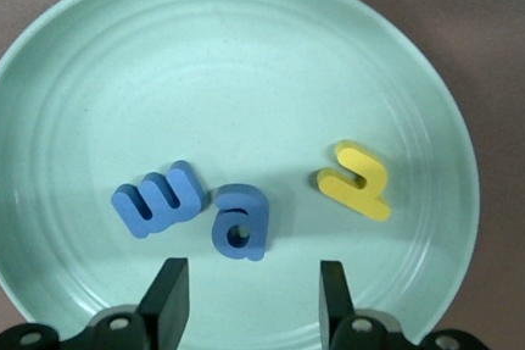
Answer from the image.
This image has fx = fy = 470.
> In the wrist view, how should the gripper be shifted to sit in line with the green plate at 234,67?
0.3 inches left and 3.2 inches up
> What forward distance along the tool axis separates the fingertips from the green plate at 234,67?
1.2 inches
